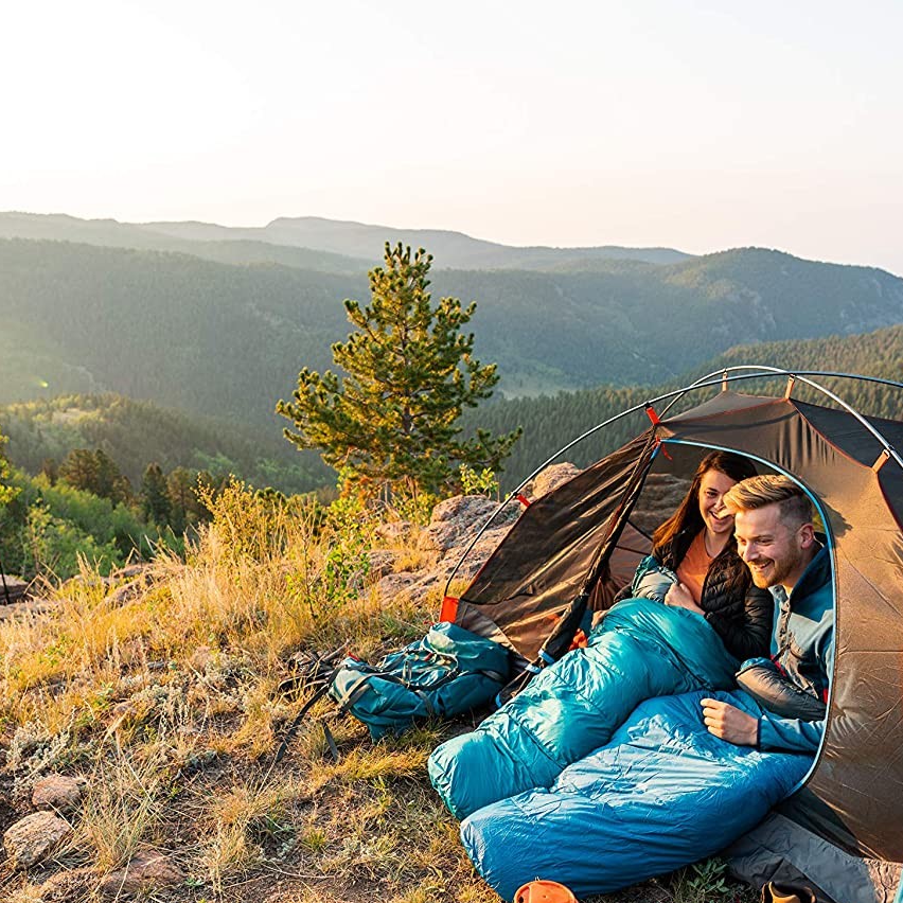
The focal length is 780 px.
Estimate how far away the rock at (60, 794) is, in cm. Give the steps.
Opposite edges: (31, 793), (81, 792)
Actual size ≈ 25.4 cm
Apparent size = √((81 − 31)² + (793 − 792)²) = 50 px
Distance from the camera = focal length × actual size / apparent size = 780 × 25.4 / 50 = 396.2 cm
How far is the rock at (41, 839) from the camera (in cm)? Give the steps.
Opposite edges: (9, 859), (57, 815)
Actual size ≈ 30.9 cm
Apparent size = √((57 − 9)² + (859 − 815)²) = 65 px
Distance from the camera = focal length × actual size / apparent size = 780 × 30.9 / 65 = 370.8 cm
